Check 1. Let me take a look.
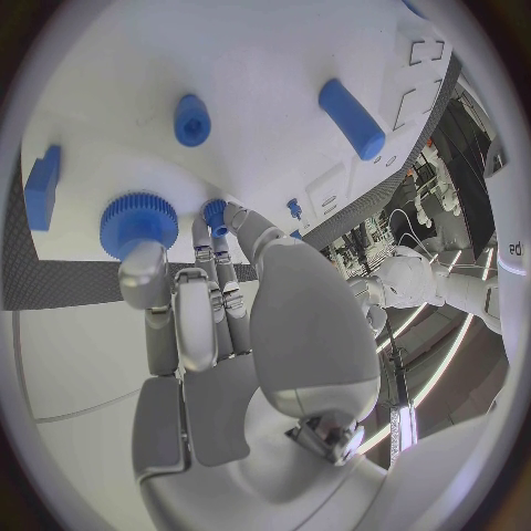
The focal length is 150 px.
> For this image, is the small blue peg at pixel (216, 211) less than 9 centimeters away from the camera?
no
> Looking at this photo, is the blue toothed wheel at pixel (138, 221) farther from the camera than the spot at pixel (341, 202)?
no
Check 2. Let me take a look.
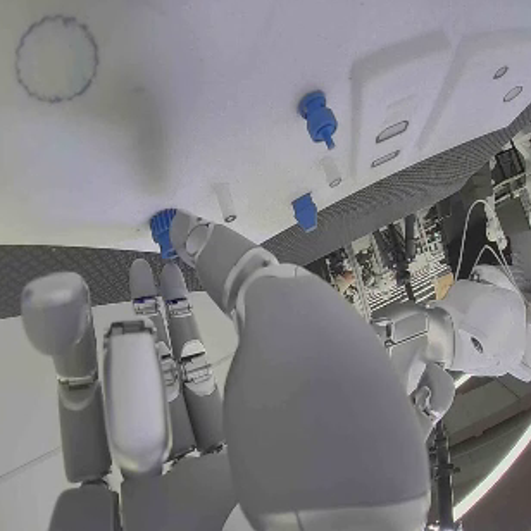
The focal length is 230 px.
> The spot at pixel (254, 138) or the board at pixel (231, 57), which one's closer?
board at pixel (231, 57)
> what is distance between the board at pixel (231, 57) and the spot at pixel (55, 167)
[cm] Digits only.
7.2
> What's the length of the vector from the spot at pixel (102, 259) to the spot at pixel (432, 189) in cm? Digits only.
53.1
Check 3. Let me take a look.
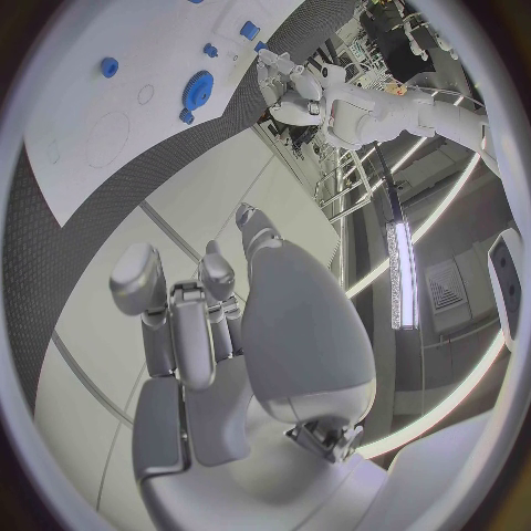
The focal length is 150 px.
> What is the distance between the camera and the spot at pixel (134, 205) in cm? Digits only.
25.3
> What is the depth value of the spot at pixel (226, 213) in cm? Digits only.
107.1
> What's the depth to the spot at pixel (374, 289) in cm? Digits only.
199.2
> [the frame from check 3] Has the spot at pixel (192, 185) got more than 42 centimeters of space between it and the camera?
yes
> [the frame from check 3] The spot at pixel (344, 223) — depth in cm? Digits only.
253.8
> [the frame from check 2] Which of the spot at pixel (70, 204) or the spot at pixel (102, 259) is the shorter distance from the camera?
spot at pixel (70, 204)
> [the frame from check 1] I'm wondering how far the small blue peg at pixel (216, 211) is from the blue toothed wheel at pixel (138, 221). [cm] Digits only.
6.0
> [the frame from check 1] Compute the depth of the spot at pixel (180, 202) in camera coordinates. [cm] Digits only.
10.3
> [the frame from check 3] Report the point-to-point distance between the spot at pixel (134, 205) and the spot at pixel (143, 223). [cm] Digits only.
67.8
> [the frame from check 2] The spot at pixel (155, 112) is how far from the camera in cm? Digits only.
7.4
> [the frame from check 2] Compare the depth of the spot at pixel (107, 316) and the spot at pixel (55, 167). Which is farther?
spot at pixel (107, 316)
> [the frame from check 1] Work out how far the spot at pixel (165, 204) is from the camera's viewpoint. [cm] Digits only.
9.3
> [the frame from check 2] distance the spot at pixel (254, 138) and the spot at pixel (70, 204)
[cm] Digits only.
9.3
